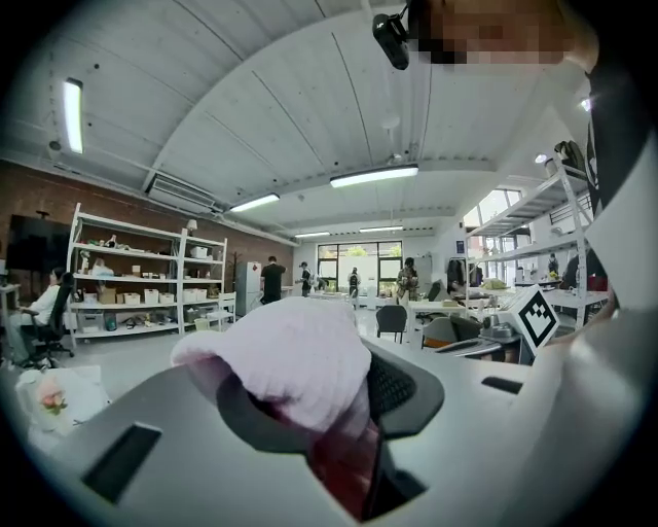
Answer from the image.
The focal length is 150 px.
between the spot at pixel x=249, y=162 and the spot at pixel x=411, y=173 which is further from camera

It's the spot at pixel x=249, y=162.

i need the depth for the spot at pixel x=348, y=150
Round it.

Approximately 2.0 metres.

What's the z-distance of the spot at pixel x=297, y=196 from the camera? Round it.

Around 3.4 metres.

